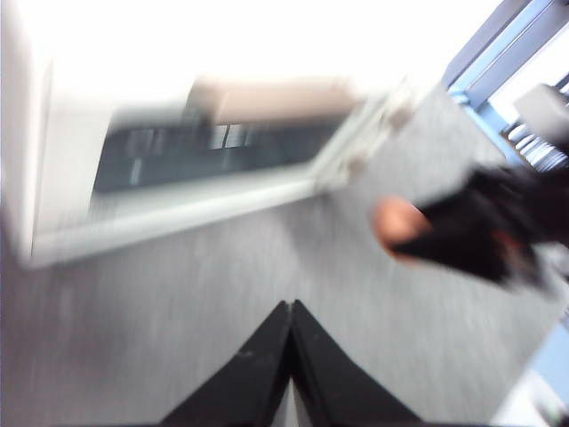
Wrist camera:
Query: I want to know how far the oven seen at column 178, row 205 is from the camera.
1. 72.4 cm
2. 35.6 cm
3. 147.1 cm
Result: 2
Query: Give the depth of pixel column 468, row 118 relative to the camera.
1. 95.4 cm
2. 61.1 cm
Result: 1
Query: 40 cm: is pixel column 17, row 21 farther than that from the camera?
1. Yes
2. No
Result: 2
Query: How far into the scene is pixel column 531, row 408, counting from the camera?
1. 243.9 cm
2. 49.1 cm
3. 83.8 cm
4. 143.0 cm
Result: 2
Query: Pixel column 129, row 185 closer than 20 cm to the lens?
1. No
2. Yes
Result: 1
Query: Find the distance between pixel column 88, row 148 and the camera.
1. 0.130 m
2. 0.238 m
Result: 2
